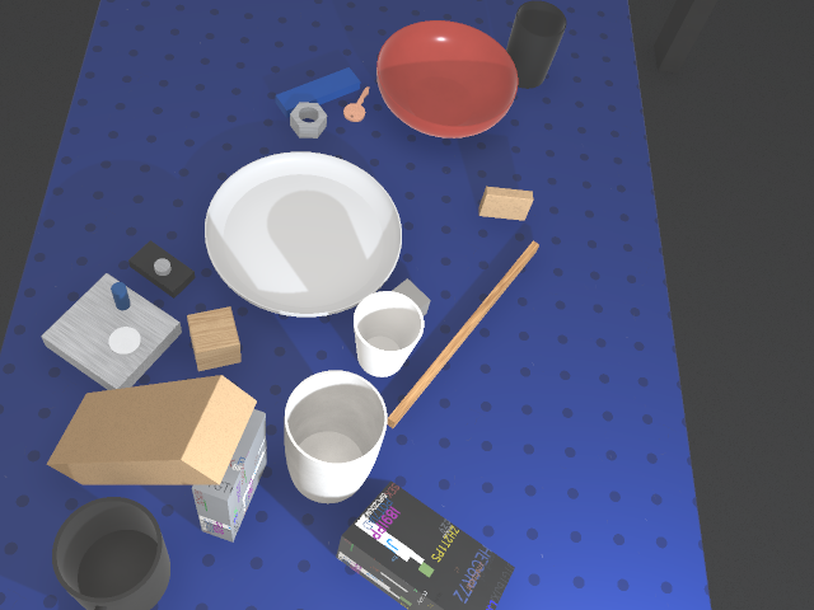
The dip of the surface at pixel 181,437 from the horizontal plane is 47°.
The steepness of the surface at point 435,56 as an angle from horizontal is 35°.
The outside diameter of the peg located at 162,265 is 17 mm.
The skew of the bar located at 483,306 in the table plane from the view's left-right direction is 54°.
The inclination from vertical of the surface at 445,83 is 88°.
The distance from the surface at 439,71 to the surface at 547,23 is 151 mm.
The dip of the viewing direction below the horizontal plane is 60°.
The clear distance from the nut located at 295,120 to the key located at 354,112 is 28 mm.
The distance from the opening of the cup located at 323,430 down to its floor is 126 mm.
